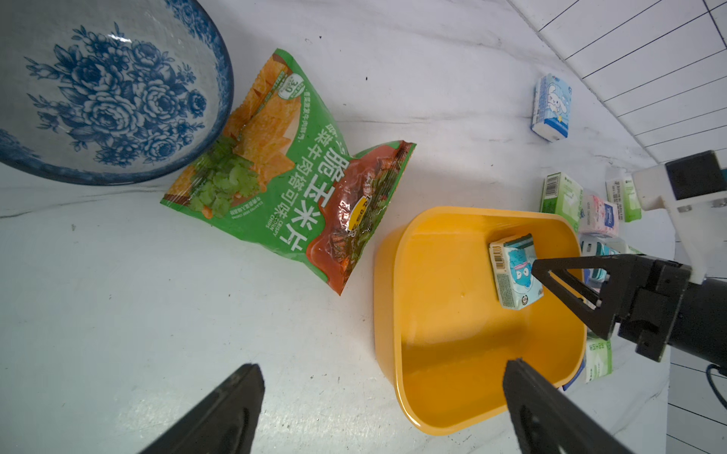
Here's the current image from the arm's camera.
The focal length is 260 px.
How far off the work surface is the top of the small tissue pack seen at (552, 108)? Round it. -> It reaches 3cm.
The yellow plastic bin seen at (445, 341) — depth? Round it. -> 28cm from the camera.
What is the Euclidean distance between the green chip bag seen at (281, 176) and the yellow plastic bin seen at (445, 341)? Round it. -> roughly 23cm
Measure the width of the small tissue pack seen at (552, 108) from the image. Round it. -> Around 5cm across.
